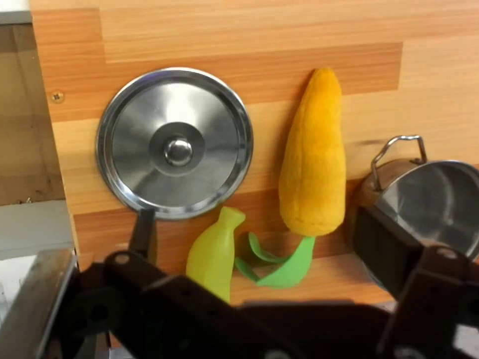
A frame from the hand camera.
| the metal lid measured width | 99 millimeters. |
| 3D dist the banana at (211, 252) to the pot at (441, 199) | 158 millimeters. |
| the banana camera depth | 242 millimeters. |
